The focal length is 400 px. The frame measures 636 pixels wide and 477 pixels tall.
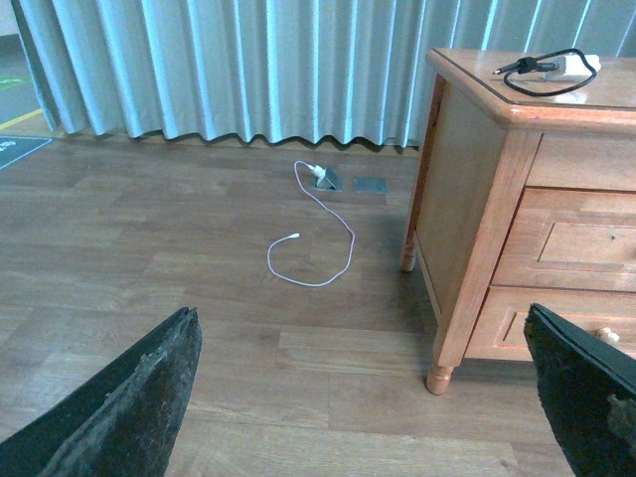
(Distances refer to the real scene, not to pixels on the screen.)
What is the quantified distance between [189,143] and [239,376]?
4.239 ft

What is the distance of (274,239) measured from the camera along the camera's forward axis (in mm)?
1118

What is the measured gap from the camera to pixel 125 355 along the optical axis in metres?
0.077

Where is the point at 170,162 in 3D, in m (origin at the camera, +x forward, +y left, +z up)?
(1.560, 0.581, 0.323)

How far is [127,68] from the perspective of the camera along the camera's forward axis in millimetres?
1556

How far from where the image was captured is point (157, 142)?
1.743 metres

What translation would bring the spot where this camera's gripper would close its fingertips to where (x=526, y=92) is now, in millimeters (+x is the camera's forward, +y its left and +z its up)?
(332, -221, 188)

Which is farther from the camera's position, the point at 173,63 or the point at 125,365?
the point at 173,63

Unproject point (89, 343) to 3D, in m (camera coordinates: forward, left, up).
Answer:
(0.791, 0.458, -0.200)

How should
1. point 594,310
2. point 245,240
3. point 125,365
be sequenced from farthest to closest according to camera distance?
point 245,240 > point 594,310 > point 125,365

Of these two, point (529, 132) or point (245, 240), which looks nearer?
point (529, 132)

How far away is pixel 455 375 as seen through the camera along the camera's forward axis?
743mm

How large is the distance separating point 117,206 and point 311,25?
941 mm

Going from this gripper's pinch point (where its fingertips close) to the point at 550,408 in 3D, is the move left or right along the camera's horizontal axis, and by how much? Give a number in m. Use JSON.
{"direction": "right", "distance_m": 0.043}

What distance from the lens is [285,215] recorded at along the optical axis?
4.066 feet

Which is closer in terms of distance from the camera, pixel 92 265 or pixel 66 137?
pixel 92 265

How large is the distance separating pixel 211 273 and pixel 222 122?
3.060 feet

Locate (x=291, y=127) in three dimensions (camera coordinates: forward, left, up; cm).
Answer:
(172.8, 11.3, 50.8)

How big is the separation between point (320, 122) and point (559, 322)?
5.538ft

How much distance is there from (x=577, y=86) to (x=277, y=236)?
811 mm

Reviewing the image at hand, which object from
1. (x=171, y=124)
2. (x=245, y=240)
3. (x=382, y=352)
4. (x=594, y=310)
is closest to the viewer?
(x=594, y=310)

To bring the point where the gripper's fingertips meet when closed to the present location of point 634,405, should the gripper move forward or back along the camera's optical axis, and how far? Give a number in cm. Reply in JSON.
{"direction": "back", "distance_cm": 3.4}

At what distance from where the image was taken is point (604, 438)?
74 millimetres

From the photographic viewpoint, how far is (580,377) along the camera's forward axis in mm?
79

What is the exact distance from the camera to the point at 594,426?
0.248ft

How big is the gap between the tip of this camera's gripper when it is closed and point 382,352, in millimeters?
724

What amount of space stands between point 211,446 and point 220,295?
368mm
